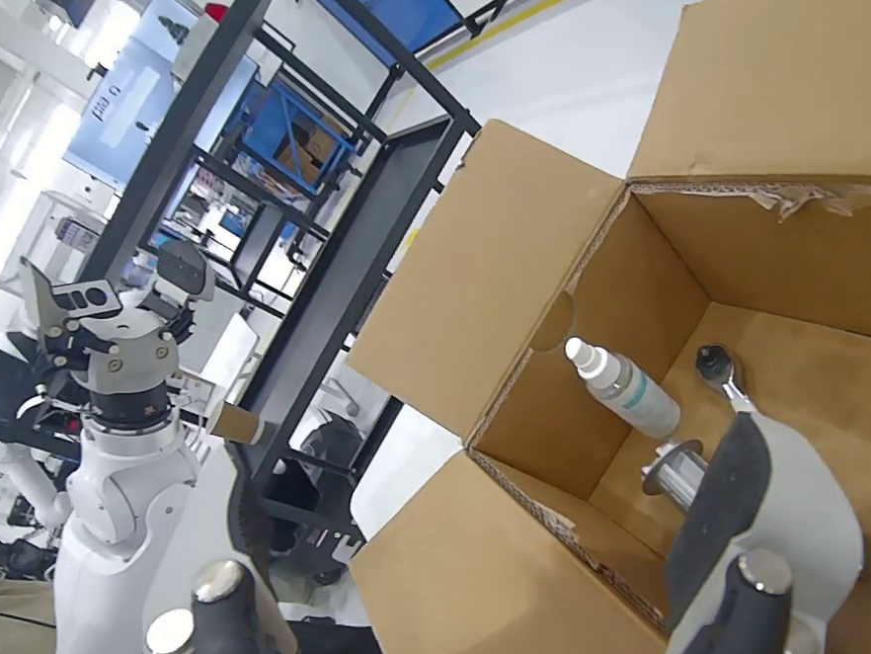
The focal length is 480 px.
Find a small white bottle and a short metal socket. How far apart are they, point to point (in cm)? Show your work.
Small white bottle: pixel (627, 385), depth ~ 35.5 cm
Short metal socket: pixel (672, 470), depth ~ 34.8 cm
Offset in the image plane ~ 6.9 cm
Depth offset = 35.5 - 34.8 = 0.7 cm
Total distance = sqrt(offset in the image plane**2 + depth offset**2) = sqrt(6.9**2 + 0.7**2) = 6.9 cm
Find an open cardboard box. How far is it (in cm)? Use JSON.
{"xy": [869, 50], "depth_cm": 22.2}
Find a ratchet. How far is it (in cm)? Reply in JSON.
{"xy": [720, 373], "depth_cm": 39.0}
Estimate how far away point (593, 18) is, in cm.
220.9
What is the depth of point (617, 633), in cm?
22.0
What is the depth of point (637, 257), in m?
0.37
